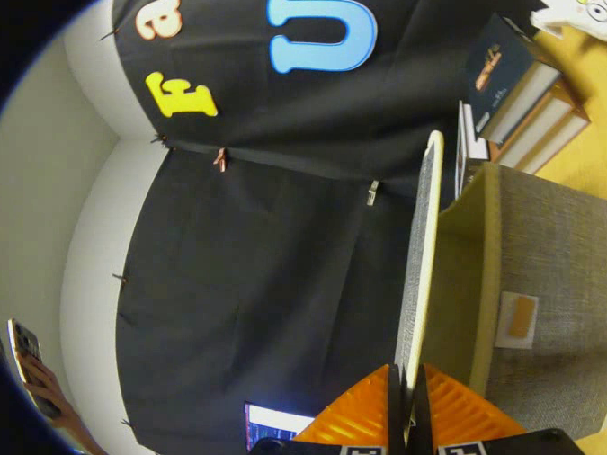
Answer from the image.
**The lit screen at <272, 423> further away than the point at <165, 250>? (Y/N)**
N.

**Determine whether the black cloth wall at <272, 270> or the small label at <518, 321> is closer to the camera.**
The small label.

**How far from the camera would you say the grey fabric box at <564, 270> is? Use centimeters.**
Roughly 14.0 centimeters.

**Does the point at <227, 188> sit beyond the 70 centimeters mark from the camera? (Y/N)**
Y.

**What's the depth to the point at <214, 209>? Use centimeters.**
Roughly 132.9 centimeters.

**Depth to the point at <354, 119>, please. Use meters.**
Roughly 0.901 meters.

